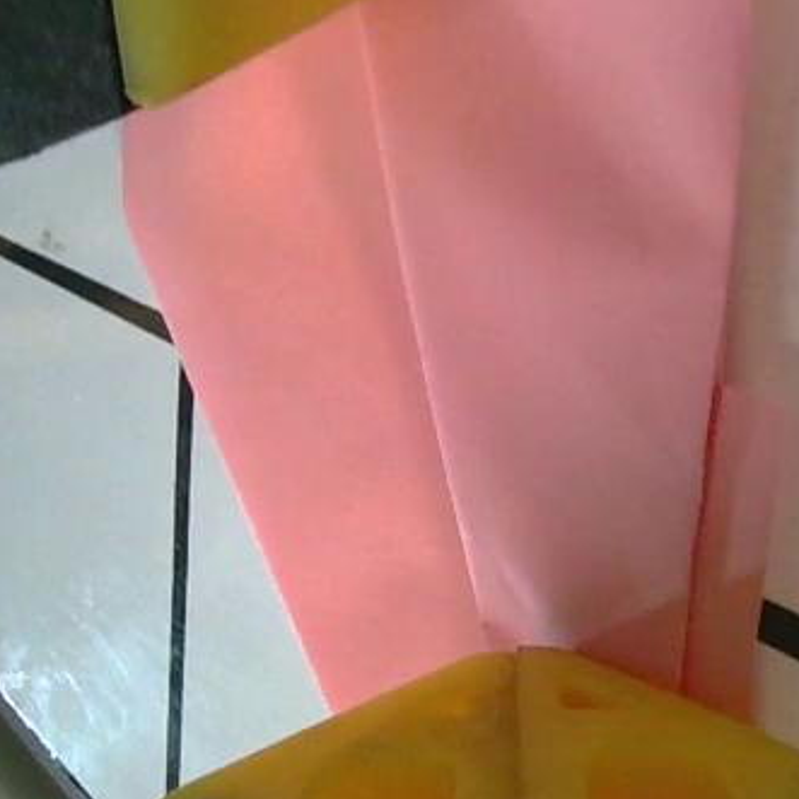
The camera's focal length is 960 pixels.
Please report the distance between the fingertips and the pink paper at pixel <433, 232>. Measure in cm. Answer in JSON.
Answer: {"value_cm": 4.6}
